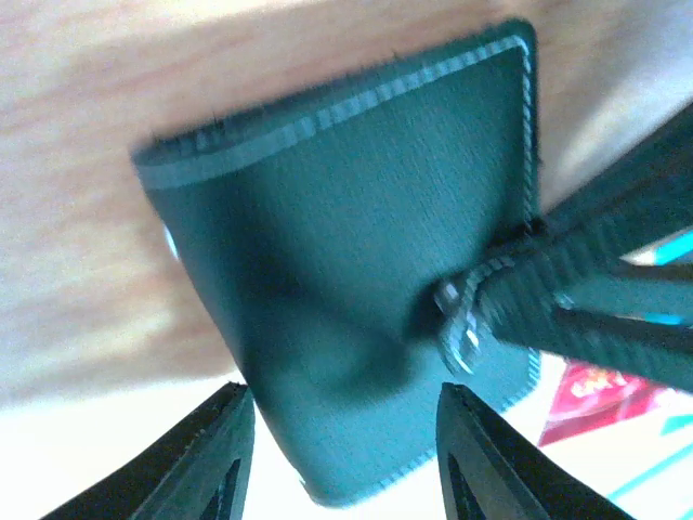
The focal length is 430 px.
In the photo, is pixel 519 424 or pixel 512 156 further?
pixel 519 424

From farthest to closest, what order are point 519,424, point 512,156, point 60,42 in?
point 519,424
point 512,156
point 60,42

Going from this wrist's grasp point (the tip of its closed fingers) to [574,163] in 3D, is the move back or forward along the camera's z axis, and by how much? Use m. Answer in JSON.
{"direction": "forward", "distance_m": 0.018}

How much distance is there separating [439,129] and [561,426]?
15.7 cm

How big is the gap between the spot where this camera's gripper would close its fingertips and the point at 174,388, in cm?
4.0

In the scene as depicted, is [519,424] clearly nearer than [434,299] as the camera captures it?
No

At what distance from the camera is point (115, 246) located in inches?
3.14

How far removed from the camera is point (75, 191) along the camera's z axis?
0.240 ft

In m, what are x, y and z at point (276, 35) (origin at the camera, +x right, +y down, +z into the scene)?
(-0.012, -0.039, 0.074)

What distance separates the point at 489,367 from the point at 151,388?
86mm

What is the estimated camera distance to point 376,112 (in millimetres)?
71

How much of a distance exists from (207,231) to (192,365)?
0.141 feet

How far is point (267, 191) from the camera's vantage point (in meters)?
0.068

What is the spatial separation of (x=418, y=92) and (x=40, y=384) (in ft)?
0.308

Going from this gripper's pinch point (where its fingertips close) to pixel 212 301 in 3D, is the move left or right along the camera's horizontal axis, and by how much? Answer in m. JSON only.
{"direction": "left", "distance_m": 0.025}

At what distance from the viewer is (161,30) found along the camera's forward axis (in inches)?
2.65

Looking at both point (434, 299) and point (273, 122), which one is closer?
point (273, 122)

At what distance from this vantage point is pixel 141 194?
0.077 m

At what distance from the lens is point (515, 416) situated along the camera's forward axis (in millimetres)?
161

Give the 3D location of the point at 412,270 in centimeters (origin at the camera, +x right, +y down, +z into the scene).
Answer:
(1.4, 0.3, 8.8)

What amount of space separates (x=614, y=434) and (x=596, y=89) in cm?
17.4

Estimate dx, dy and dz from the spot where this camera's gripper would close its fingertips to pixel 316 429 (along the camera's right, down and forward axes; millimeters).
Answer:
(-7, 6, 2)

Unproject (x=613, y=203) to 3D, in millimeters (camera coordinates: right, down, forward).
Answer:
(46, -9, 71)

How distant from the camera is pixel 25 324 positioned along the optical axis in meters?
0.080

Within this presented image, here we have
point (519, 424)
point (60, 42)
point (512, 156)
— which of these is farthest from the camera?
point (519, 424)

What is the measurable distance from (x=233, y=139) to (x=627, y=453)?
0.836 feet

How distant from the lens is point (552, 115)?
104 mm
